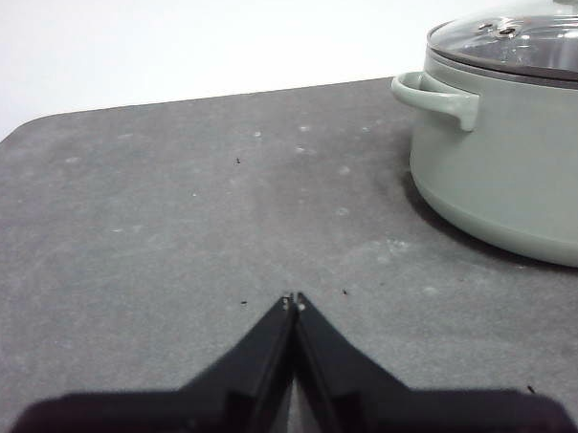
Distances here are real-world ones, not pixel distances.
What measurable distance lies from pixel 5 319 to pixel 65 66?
1.710 ft

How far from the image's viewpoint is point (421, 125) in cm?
35.4

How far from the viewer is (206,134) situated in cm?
60.4

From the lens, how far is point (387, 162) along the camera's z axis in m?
0.48

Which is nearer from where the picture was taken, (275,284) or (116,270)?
(275,284)

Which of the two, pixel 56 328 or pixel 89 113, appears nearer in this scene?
pixel 56 328

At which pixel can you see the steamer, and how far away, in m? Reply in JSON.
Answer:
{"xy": [517, 152], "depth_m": 0.273}

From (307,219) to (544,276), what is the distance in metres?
0.19

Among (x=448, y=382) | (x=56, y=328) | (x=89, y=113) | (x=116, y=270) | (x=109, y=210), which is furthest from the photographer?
(x=89, y=113)

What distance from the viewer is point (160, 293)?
32.3cm

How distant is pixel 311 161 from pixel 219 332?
0.27 meters

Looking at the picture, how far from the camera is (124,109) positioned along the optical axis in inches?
28.77

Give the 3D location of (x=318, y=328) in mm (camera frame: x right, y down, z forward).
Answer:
(7, 27, 104)

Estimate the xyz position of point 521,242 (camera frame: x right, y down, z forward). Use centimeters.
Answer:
(15.9, 1.8, 29.7)

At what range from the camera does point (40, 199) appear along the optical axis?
468mm

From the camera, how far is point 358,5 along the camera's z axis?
71.2 cm

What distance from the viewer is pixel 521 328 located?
26.9 centimetres

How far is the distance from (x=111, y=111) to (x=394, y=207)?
53.6cm
